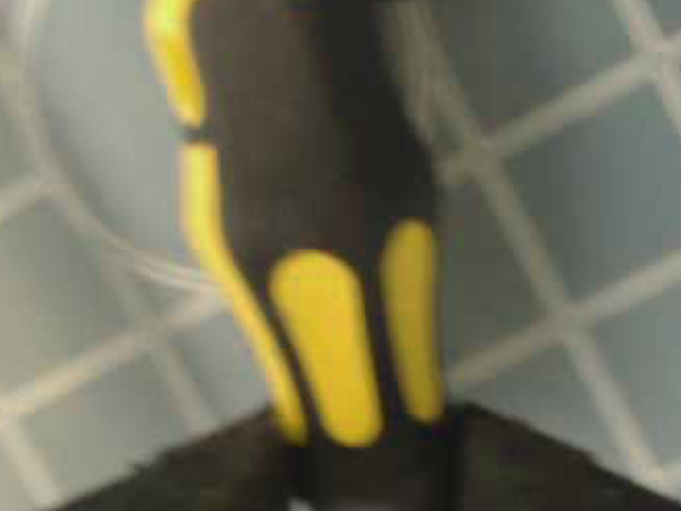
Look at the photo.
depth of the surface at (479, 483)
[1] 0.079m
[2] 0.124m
2

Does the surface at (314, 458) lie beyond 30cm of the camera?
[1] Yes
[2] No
2

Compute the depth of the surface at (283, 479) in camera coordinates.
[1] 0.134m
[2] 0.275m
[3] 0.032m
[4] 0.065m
1

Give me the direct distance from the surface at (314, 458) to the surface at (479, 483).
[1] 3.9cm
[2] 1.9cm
2

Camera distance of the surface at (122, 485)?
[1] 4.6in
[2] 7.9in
1

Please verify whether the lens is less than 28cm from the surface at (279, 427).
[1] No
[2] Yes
2

